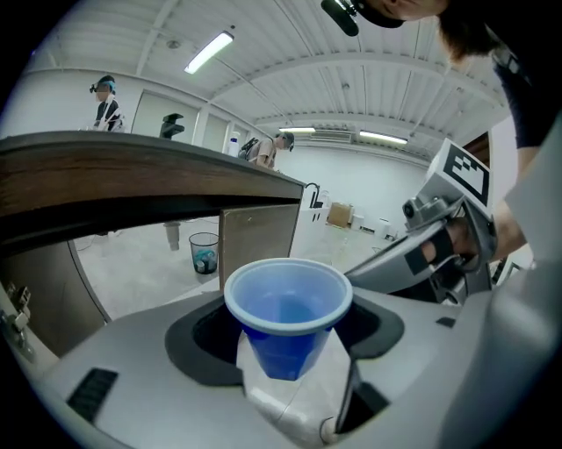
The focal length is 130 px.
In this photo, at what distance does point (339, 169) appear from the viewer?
4127 millimetres

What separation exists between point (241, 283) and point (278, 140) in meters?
1.834

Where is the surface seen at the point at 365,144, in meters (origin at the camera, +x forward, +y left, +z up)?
(3.600, -2.729, 2.649)

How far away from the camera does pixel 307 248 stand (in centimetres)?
168.2

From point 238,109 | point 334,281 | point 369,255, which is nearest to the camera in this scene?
point 334,281

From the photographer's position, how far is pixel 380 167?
3.495 meters

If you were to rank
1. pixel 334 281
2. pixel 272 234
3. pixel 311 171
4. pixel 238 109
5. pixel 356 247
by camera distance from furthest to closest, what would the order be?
pixel 311 171 > pixel 238 109 > pixel 356 247 > pixel 272 234 > pixel 334 281

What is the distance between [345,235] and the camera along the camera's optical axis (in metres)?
2.896

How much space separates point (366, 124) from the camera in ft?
7.900

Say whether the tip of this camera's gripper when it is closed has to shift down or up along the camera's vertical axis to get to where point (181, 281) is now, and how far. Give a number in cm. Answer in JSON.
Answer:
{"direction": "down", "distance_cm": 35.5}

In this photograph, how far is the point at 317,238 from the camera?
6.557ft

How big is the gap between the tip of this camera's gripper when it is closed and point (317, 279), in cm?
2.2

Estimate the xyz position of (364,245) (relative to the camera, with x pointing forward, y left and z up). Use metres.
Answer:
(2.435, -1.654, -0.430)

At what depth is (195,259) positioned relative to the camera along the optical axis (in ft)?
2.941

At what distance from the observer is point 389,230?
143.30 inches

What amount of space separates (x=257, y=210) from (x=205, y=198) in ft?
0.452

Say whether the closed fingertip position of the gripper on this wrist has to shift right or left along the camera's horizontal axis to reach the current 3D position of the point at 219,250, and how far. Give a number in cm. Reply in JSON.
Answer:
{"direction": "left", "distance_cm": 13.6}

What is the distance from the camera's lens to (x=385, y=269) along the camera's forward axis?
0.294 feet

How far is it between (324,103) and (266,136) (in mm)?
2917

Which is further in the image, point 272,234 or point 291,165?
point 291,165

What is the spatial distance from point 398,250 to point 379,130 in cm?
435.4

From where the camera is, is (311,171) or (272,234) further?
(311,171)

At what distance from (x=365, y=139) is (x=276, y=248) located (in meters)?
4.984

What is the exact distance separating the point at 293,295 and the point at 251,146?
1805mm

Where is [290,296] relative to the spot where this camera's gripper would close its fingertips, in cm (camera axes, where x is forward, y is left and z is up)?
(0.1, 0.2, -1.3)

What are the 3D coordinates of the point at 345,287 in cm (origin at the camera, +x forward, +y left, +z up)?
(8.1, -4.3, -4.3)

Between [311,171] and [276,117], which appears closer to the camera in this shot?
[276,117]
